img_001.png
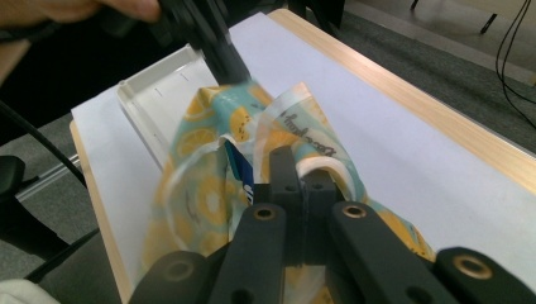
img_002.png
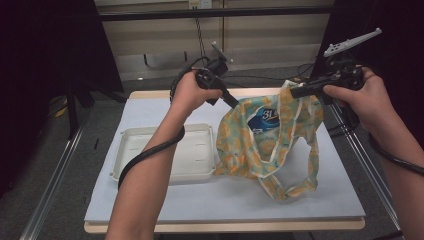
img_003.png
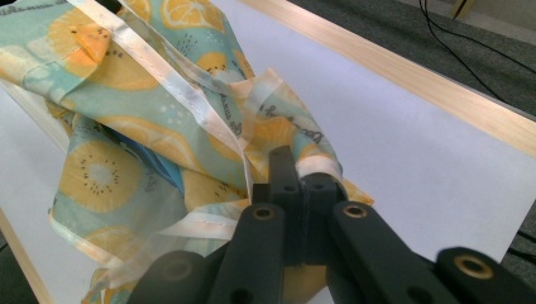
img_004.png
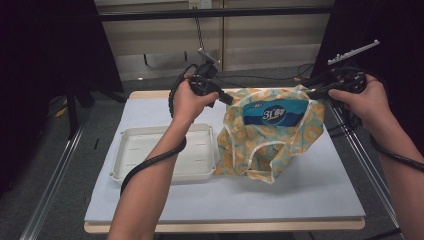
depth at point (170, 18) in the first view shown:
23.5 cm.
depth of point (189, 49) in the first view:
61.1 cm.
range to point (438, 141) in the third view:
35.1 cm.
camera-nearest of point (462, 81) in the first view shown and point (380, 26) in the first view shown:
Point (462, 81) in the first view shown.
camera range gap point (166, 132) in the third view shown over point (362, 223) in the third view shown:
8.1 cm.
